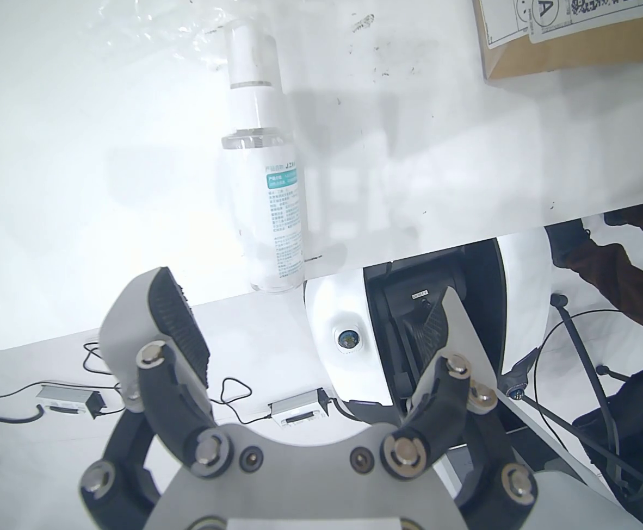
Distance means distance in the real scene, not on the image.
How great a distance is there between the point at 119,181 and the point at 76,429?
68.08 inches

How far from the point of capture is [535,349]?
690 millimetres

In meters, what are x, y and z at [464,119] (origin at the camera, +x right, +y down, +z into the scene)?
(0.090, -0.091, 0.165)

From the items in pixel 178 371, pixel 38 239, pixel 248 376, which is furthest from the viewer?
pixel 248 376

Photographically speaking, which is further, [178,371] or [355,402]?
[355,402]

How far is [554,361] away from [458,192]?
157.6 cm

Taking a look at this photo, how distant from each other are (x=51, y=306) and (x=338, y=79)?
0.279 meters

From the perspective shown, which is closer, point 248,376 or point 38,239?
point 38,239

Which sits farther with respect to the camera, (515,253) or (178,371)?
(515,253)

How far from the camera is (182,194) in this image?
16.8cm

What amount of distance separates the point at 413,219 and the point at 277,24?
0.144 m

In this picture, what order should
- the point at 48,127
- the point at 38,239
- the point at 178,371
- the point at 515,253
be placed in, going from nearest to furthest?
the point at 178,371, the point at 48,127, the point at 38,239, the point at 515,253

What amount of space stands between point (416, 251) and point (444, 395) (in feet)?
0.484

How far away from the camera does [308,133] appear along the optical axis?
16.1 cm

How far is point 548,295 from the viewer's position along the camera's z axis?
628mm

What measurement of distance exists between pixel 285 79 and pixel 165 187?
0.330 ft

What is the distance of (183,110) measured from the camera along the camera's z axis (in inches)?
5.77

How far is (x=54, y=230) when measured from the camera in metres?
0.168

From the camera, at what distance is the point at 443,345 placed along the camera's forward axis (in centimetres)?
9.0

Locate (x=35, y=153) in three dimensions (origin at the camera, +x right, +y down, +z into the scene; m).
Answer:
(-0.181, -0.072, 0.144)

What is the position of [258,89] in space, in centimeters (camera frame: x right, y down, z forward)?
(-3.0, -8.4, 12.3)

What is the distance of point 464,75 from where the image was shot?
0.505ft

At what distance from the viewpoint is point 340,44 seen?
141 mm
